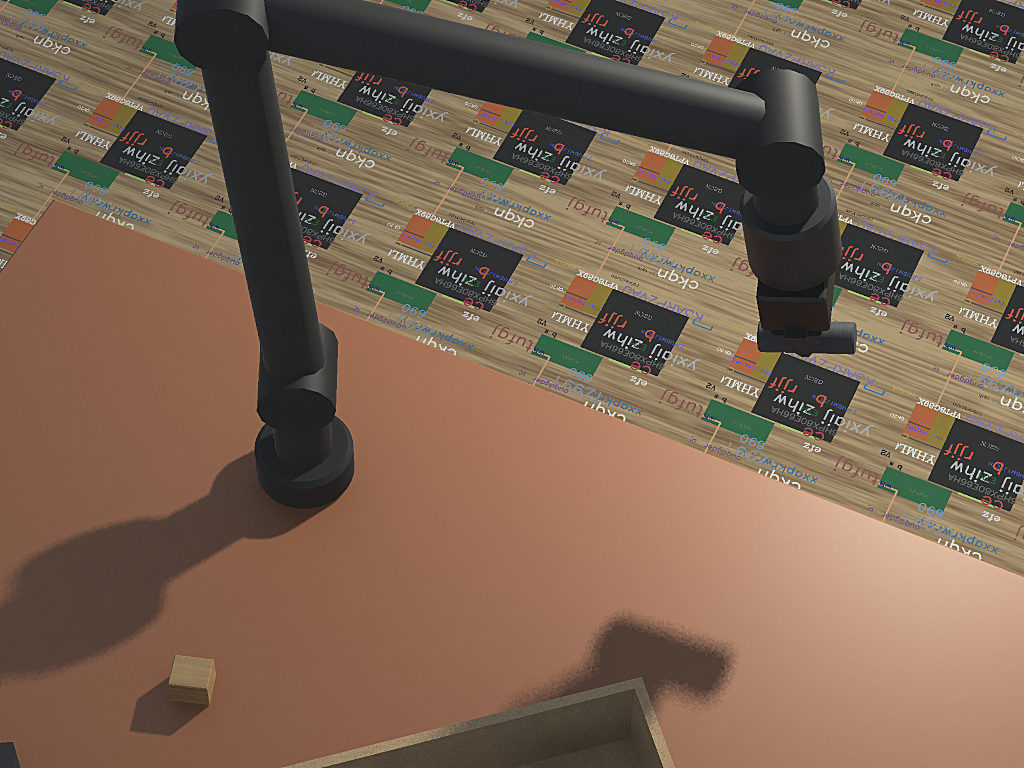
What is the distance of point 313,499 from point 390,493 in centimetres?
6.1

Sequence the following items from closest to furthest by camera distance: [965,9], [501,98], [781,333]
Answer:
[501,98] < [781,333] < [965,9]

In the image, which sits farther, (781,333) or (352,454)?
(352,454)

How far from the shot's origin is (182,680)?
1925 millimetres

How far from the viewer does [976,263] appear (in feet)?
10.230

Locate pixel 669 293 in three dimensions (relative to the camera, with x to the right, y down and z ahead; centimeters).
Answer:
(18.0, -10.4, 308.6)

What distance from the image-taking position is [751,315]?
3069 mm

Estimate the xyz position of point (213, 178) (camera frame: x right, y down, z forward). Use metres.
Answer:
(-0.352, -0.242, 3.176)

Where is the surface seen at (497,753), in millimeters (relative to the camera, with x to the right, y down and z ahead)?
(-10, 259, 1887)

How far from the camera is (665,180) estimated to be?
10.447ft

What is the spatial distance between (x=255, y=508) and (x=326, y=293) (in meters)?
1.058

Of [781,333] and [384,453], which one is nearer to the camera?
[781,333]

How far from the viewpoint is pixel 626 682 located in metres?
1.871

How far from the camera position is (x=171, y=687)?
75.82 inches

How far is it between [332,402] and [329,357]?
1.43 inches

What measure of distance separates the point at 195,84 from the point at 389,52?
1.647m

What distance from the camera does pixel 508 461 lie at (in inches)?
81.43

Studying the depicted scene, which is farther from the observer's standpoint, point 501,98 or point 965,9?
point 965,9

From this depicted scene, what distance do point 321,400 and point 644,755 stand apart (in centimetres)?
34.1

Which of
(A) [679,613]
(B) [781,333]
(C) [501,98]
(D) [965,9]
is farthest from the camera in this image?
(D) [965,9]

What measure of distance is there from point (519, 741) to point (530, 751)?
21mm

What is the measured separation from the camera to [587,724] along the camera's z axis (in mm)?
1891

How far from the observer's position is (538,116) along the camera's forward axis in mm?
3240
